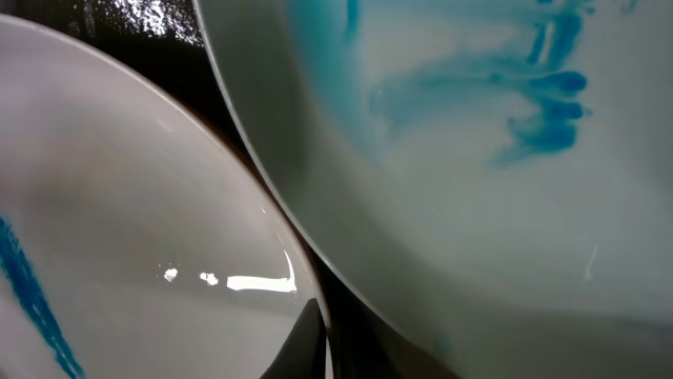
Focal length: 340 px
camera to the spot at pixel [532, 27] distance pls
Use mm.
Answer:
62 millimetres
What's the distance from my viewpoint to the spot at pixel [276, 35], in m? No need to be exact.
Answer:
0.08 metres
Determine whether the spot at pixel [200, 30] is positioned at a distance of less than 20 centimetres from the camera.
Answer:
Yes
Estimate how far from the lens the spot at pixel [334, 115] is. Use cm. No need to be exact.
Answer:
8 centimetres
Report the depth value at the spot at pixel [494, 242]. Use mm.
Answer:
77 millimetres
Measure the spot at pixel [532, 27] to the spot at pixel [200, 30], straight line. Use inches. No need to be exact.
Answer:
3 inches
